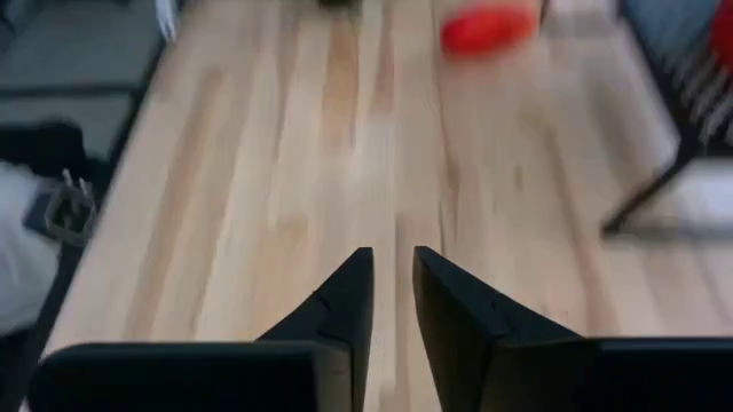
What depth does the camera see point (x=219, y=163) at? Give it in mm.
421 mm.
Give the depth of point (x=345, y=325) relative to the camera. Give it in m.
0.063 m.
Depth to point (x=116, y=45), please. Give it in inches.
22.0 in.
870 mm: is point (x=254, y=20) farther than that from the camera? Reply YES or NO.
NO.
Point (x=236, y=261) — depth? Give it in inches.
14.2 in.
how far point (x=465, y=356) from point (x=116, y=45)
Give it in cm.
68.3 cm.
